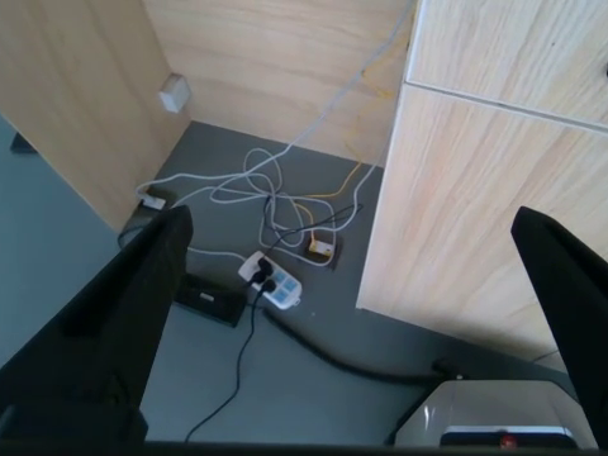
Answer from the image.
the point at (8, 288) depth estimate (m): 1.100
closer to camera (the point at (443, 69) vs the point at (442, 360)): point at (443, 69)
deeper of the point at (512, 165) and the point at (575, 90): point at (512, 165)
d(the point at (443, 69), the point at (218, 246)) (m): 0.859
